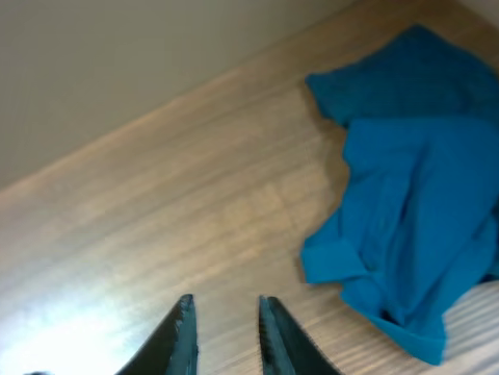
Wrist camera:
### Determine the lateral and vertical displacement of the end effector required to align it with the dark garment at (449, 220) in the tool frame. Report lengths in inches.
10 inches to the right, 5 inches down

